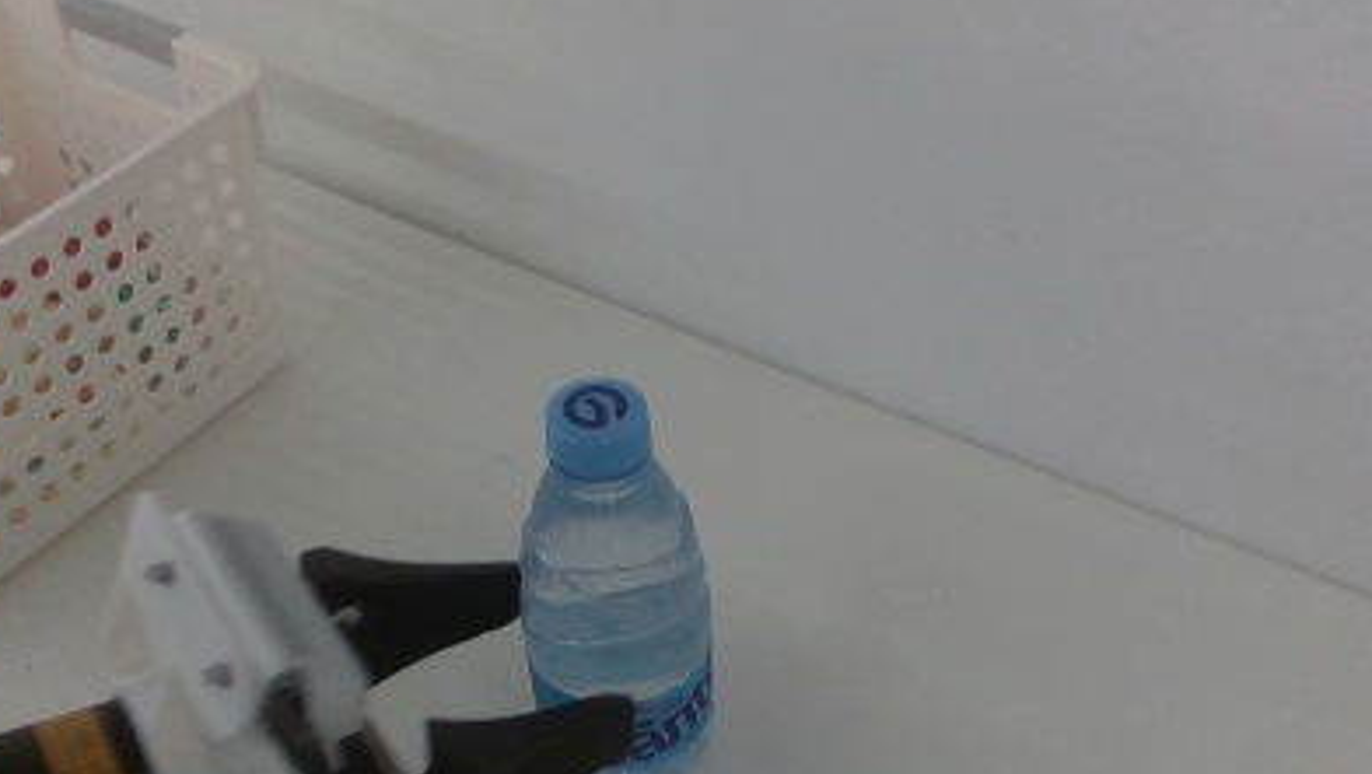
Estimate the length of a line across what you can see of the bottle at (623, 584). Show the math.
Physical size ≈ 6.0 cm
Edge pixels: (528, 589), (709, 580)
Size in the image = √((709 - 528)² + (589 - 580)²) = 181 px
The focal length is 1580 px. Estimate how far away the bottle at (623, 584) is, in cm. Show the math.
Depth = focal length · physical size / size in the image = 1580 · 6.0 / 181 = 52.4 cm
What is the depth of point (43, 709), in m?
0.61
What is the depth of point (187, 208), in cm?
63.2
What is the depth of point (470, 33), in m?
0.72
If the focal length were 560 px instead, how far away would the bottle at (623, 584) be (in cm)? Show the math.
Depth = focal length · physical size / size in the image = 560 · 6.0 / 181 = 18.6 cm
